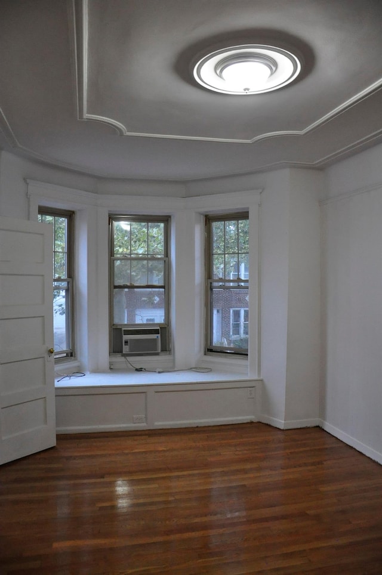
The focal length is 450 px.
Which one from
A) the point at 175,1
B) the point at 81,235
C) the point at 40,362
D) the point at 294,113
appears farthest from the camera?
the point at 81,235

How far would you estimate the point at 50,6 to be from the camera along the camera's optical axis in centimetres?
206

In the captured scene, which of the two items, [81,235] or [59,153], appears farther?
[81,235]

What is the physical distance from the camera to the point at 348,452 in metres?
4.27

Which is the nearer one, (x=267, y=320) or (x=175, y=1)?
(x=175, y=1)

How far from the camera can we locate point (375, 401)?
410cm

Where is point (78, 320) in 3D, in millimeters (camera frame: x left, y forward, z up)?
(1406, 5562, -407)

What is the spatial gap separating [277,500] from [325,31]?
3112 millimetres

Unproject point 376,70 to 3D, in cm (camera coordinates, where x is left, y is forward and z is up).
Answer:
(-112, 268, 131)

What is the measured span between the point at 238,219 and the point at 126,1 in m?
3.78

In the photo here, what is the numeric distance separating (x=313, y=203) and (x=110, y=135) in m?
2.38

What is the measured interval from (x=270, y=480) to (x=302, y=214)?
2.78 m

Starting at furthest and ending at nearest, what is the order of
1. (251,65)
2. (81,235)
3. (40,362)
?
(81,235) > (40,362) > (251,65)

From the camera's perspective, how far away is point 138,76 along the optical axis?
2.77m

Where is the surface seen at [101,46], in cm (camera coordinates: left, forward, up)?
(48, 240, 130)

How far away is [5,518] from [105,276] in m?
3.00

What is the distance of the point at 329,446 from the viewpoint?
4430mm

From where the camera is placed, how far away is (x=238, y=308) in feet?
18.7

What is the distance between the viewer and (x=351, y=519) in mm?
3074

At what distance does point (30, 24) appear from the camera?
2191mm

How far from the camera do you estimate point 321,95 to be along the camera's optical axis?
9.98 ft

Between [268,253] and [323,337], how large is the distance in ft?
3.71

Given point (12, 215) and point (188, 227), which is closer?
point (12, 215)
